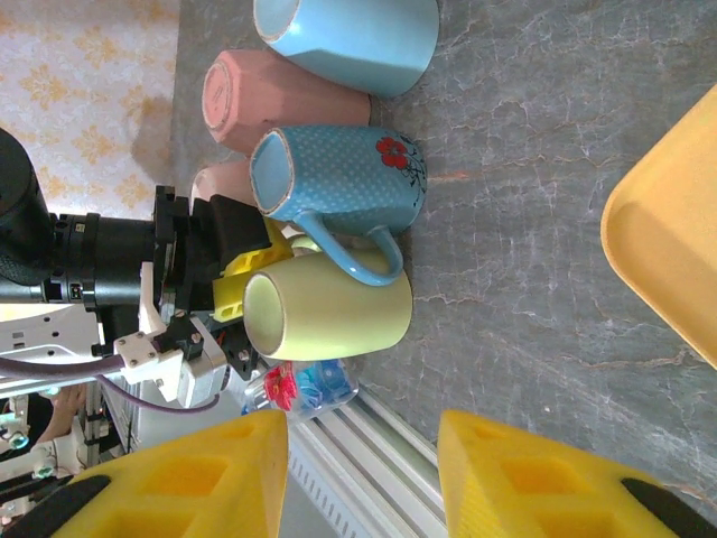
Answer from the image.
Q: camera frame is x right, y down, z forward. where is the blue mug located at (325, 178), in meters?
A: (-0.023, -0.052, 0.265)
